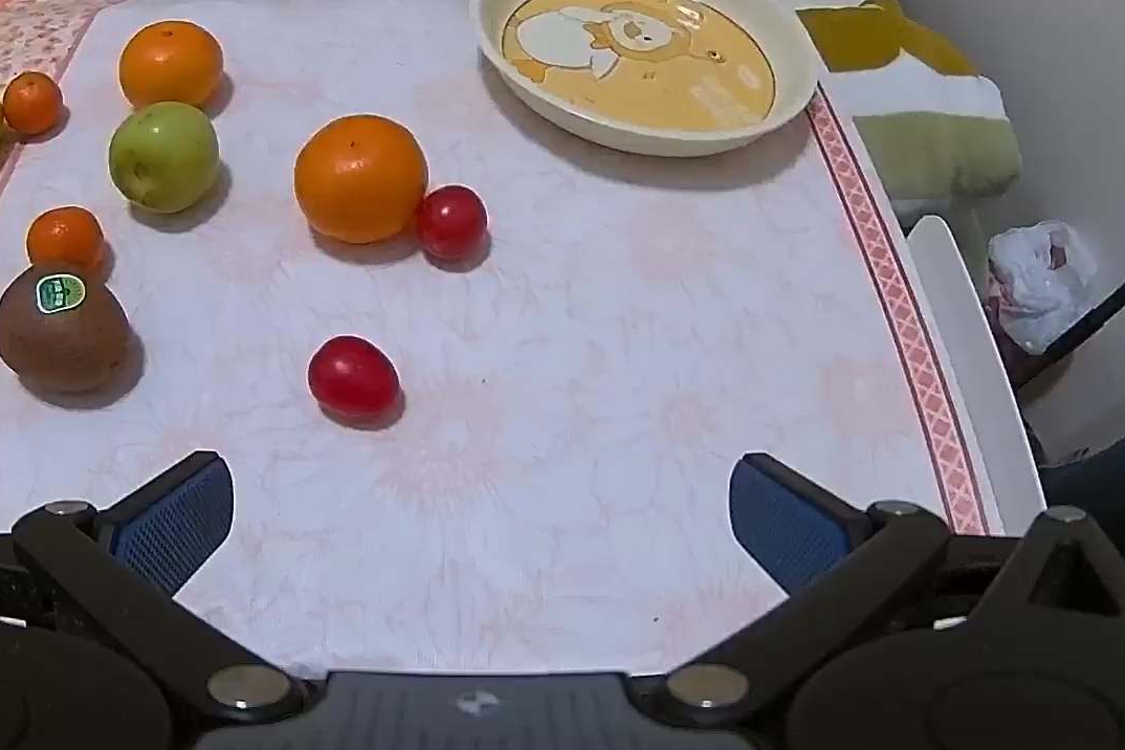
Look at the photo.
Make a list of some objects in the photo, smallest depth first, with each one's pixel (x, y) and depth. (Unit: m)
orange fruit: [72, 236]; 0.322 m
orange fruit: [360, 179]; 0.330 m
green apple: [163, 157]; 0.337 m
orange fruit: [166, 61]; 0.383 m
orange fruit: [32, 103]; 0.384 m
white plastic bag: [1042, 276]; 0.711 m

